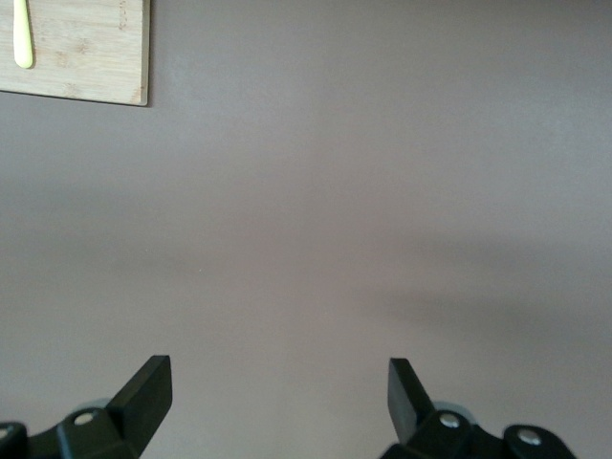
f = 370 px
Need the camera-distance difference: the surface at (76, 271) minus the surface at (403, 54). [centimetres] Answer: 10.9 cm
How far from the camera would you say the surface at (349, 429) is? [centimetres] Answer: 56.7 cm
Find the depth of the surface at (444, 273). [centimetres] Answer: 50.0 cm
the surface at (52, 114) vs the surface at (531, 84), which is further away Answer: The surface at (52, 114)
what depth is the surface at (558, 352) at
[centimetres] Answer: 50.6 cm
